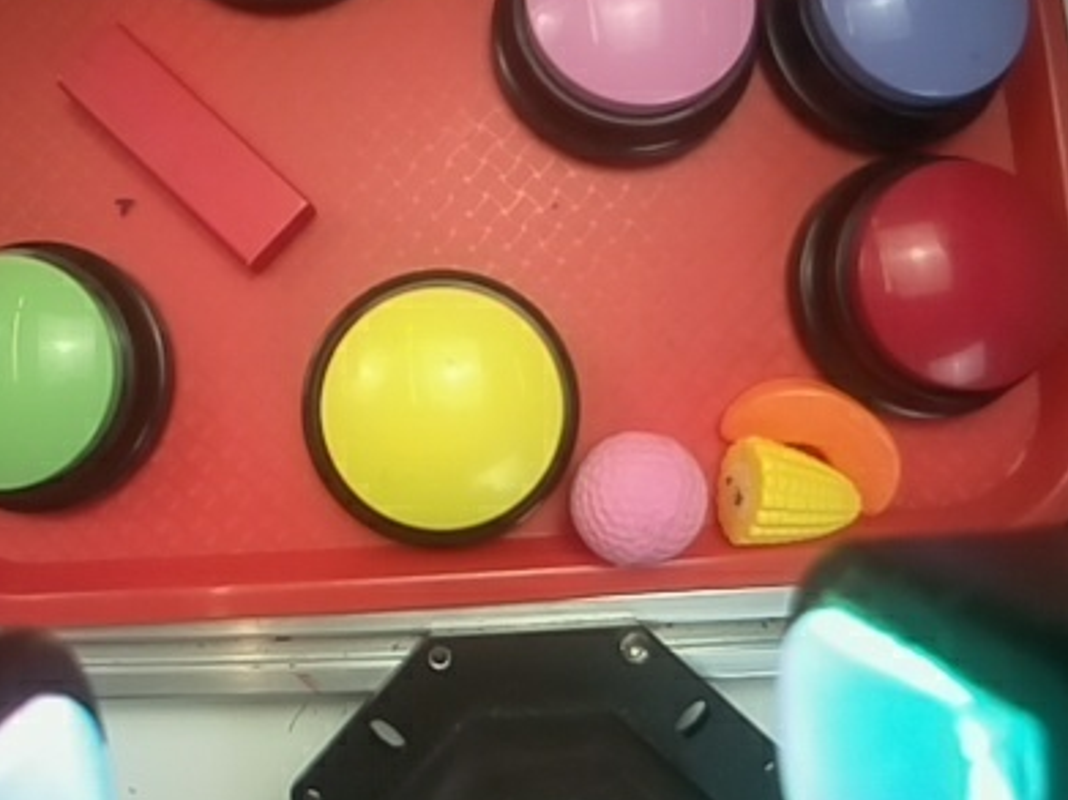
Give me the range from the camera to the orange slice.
roughly 29 cm
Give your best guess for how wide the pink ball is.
roughly 4 cm
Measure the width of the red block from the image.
roughly 3 cm
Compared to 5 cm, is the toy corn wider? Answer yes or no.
no
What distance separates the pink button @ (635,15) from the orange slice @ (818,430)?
roughly 14 cm
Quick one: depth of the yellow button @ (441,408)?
roughly 27 cm
